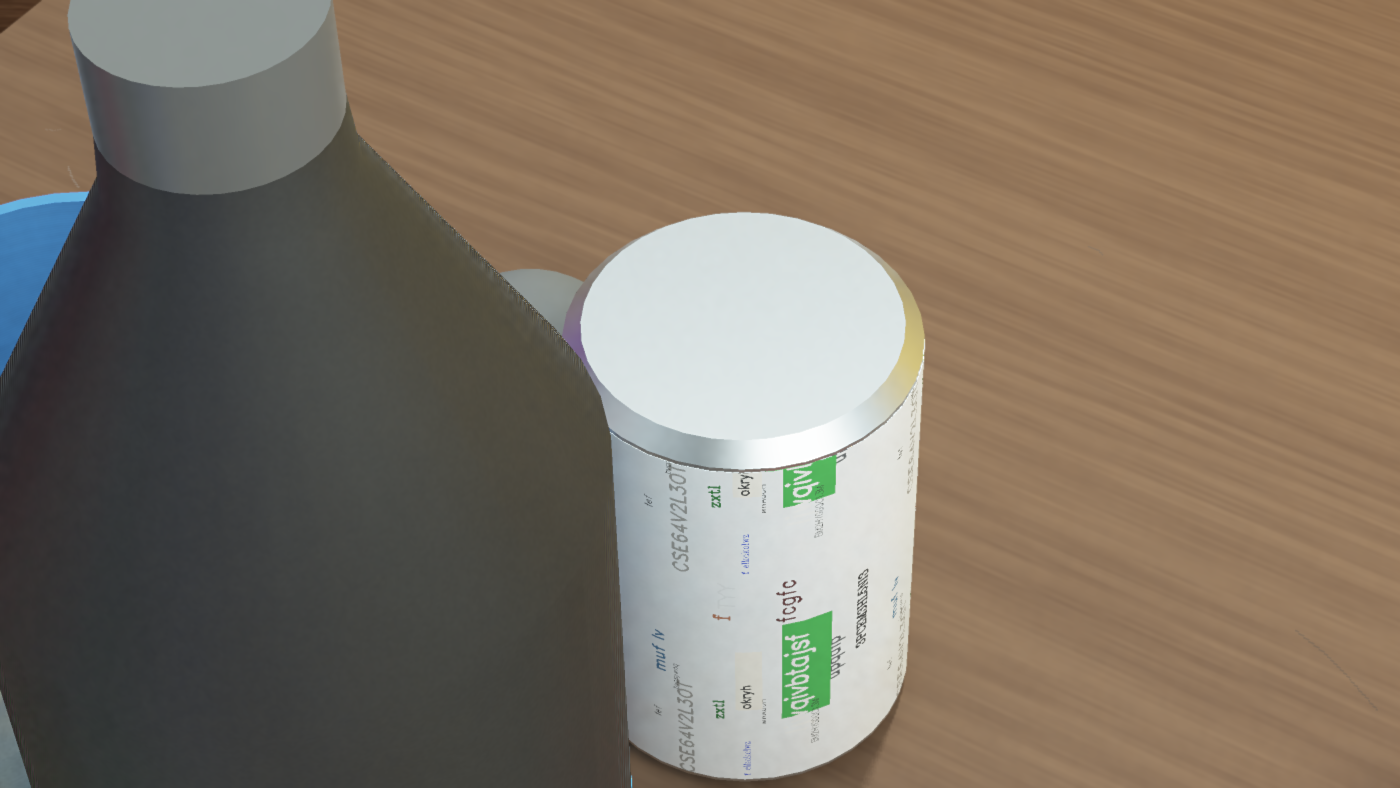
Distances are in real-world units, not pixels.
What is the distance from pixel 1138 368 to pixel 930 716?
0.125 metres

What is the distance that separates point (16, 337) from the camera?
25.00 inches

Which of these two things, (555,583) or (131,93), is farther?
(555,583)

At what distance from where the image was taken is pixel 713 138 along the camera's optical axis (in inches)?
30.61

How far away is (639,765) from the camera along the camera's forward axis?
0.629 metres

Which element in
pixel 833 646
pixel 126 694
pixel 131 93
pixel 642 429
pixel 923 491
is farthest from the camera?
pixel 923 491

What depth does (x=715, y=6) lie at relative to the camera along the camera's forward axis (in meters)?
0.818

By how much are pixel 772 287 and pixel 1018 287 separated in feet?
0.563

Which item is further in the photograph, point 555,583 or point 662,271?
point 662,271

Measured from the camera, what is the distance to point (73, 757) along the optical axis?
36.5cm

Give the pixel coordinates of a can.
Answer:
[757, 486]

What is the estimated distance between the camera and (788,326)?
0.569 m

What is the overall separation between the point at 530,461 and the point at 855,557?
0.746 ft

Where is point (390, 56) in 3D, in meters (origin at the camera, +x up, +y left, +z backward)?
(0.097, 0.089, -0.805)

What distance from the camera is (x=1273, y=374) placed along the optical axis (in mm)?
710

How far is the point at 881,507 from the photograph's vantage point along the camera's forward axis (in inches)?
22.59

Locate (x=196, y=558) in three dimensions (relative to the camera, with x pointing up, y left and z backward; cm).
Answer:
(-2.0, 6.1, -34.0)

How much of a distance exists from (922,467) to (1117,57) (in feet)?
0.558
